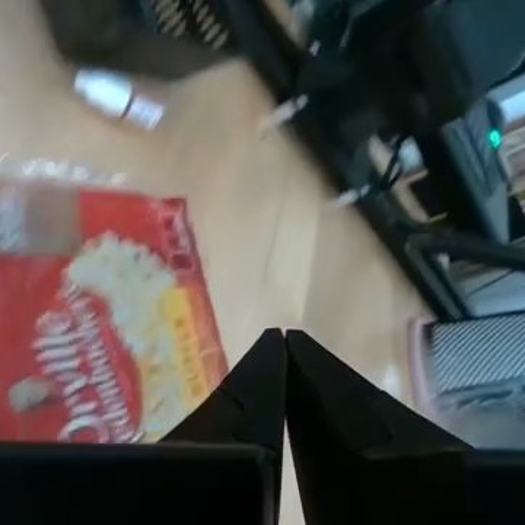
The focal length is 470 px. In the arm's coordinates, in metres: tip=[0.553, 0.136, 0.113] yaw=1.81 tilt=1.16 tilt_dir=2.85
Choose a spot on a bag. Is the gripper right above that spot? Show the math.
Bag: at (94, 343)
Spot straight below the gripper: (45, 424)
Offset right in the image ≈ 0.014 m
Offset up in the image ≈ 0.036 m
Image right, in the arm's axes = (cos(yaw), sin(yaw)) = (cos(1.81), sin(1.81)) = (-0.237, 0.972)
Image up, in the arm's axes = (-sin(yaw), cos(yaw)) = (-0.972, -0.237)
Move = offset right · image right + offset up · image up = 0.014 · (-0.237, 0.972) + 0.036 · (-0.972, -0.237) = (-0.038, 0.005) m
New position = tip + move = (0.553, 0.136) + (-0.038, 0.005) = (0.515, 0.141) m
Distance to move = √((-0.038)² + 0.005²) = 0.038 m
Lined up (within 0.02 m)? 0.038 ≥ 0.02, so no
